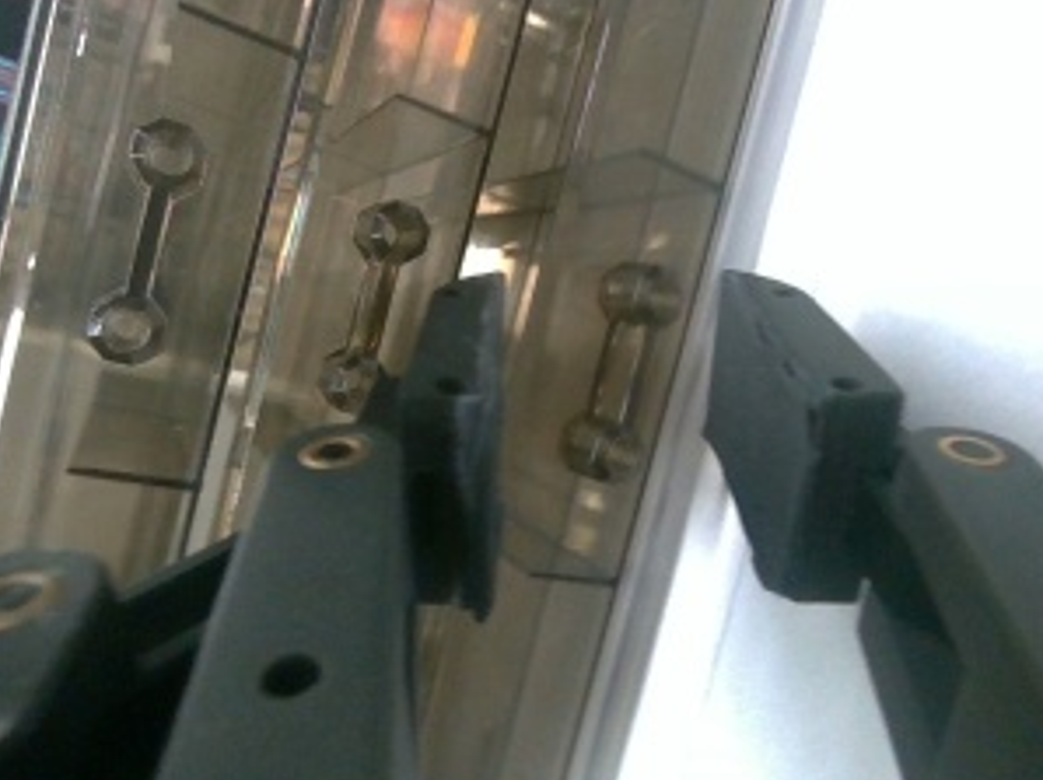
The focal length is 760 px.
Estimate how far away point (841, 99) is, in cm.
11.5
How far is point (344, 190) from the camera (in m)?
0.123
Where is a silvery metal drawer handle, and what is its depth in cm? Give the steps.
Pixel: (166, 152)
Opposite edges: (118, 363), (175, 125)
Span in the image = sqrt((175 - 118)^2 + (363 - 125)^2) = 245 px
Real span ≈ 3.6 cm
Distance from the camera = focal length * real span / span in the image = 760 * 3.6 / 245 = 11.2 cm
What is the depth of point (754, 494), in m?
0.088
